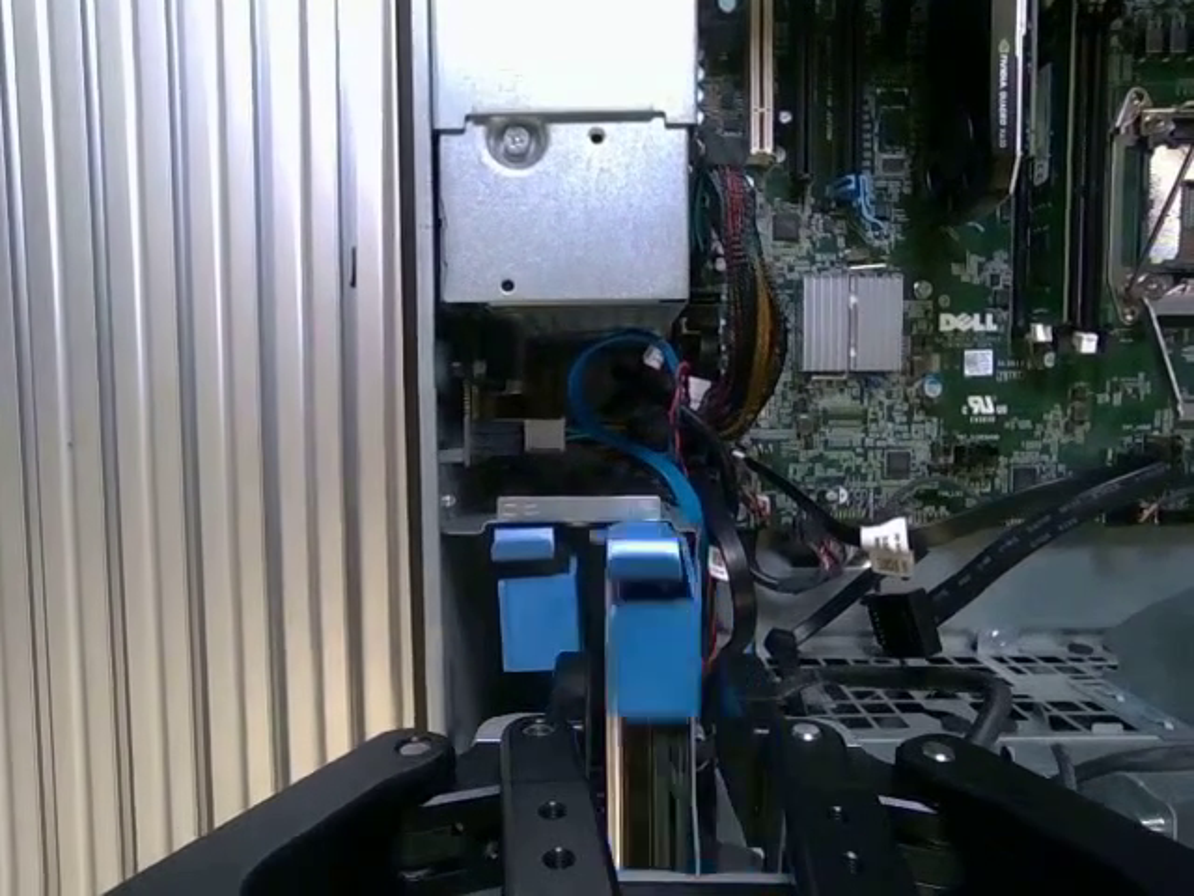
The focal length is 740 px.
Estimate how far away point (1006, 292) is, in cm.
32.2
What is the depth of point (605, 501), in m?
0.198
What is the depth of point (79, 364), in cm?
35.2
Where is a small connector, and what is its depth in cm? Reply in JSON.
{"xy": [902, 616], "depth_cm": 15.8}
